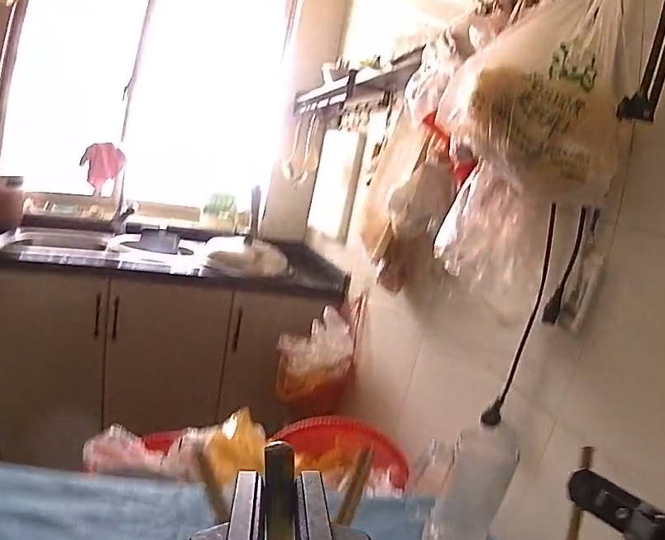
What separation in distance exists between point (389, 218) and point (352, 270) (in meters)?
0.45

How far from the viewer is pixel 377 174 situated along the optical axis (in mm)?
1321

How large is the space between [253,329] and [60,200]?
1022mm

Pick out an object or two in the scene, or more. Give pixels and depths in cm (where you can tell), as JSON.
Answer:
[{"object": "sink", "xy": [86, 242]}, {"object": "bright window", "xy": [160, 69]}, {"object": "red basin", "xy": [334, 437], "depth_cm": 105.2}]

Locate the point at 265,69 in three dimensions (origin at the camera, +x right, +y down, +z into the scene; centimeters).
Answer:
(-25.6, -84.3, 200.1)

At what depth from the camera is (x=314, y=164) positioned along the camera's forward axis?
1.88 m

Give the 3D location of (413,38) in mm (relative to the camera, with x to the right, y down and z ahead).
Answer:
(187, -522, 1049)

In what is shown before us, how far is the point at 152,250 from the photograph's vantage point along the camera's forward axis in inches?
62.24

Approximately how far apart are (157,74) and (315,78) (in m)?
0.63

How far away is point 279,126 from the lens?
1939 millimetres

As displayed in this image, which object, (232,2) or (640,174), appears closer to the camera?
(640,174)

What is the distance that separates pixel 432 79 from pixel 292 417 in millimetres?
1053

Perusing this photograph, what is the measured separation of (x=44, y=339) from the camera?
1337mm

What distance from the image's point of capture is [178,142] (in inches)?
77.14

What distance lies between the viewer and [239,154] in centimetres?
204.0

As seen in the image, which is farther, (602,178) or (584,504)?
(602,178)

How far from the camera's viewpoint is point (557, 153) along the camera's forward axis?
0.60 metres

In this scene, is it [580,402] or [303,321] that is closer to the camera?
[580,402]
